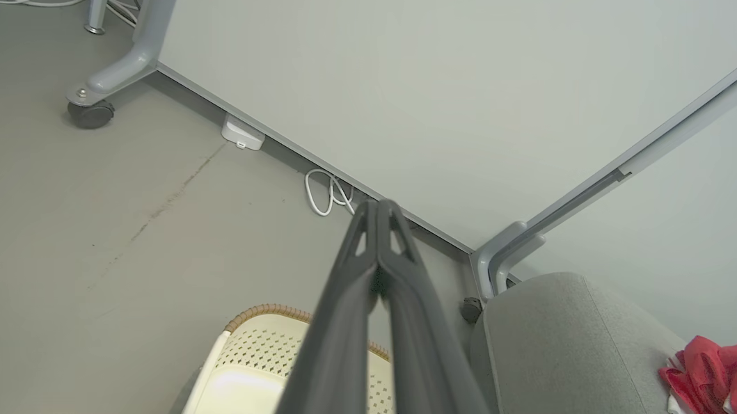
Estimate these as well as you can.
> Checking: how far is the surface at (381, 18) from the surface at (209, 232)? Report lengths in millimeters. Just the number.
509
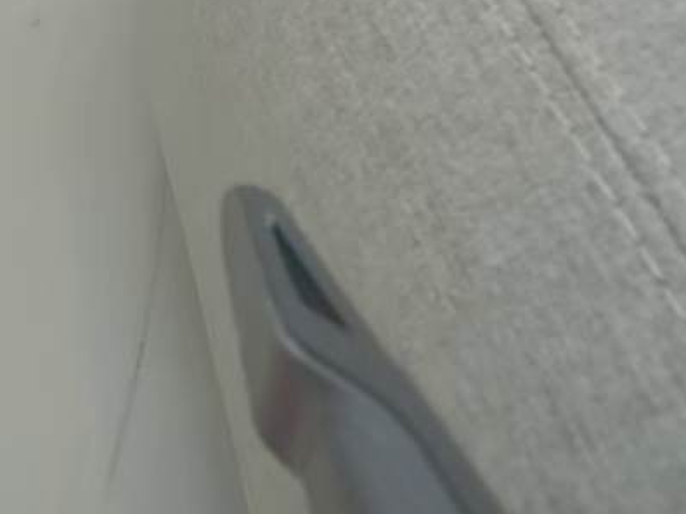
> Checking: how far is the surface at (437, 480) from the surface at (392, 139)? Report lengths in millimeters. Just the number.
108
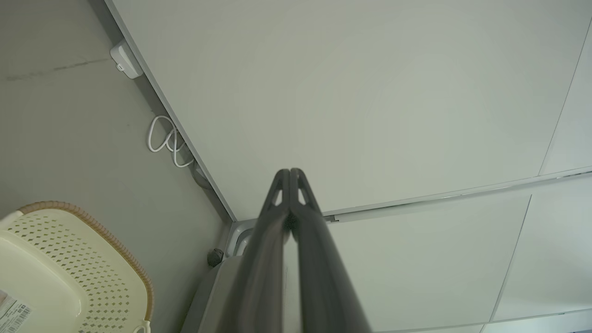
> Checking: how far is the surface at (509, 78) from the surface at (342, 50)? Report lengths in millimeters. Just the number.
484
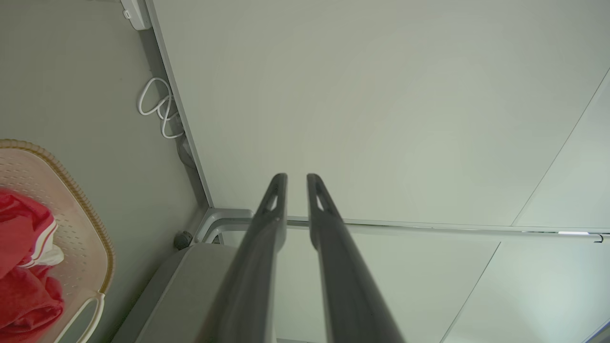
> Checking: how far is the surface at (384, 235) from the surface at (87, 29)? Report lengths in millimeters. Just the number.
1087
